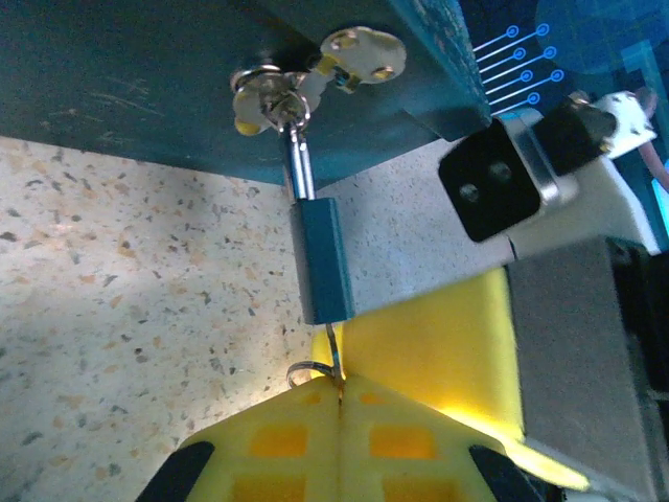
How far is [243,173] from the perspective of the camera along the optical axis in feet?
0.430

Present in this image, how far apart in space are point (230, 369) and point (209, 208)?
0.047 meters

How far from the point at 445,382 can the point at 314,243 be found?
40mm

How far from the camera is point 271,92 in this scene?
7.5 cm

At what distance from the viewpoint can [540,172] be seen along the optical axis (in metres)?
0.145

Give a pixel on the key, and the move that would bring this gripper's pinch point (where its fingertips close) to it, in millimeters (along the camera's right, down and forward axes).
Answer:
(335, 352), offset (-1, -10, 2)

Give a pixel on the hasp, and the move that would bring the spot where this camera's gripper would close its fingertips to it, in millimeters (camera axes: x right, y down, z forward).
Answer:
(283, 93), offset (-11, -64, -17)

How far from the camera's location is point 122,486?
0.081 metres

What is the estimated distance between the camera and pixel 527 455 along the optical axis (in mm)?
83

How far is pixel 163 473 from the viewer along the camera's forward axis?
0.057m

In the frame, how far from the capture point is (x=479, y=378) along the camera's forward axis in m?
0.081

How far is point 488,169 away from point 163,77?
0.409ft

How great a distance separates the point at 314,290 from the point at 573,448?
61mm

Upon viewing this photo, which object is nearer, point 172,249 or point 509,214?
point 172,249

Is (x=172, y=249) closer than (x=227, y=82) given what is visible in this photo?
No

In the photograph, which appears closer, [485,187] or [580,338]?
[580,338]

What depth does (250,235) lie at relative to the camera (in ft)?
0.437

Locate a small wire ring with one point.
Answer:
(302, 365)

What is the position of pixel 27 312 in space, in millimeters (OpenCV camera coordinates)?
(-57, 12, 75)

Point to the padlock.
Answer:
[318, 263]

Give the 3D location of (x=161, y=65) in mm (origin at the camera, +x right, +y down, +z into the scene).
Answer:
(-29, -31, 67)
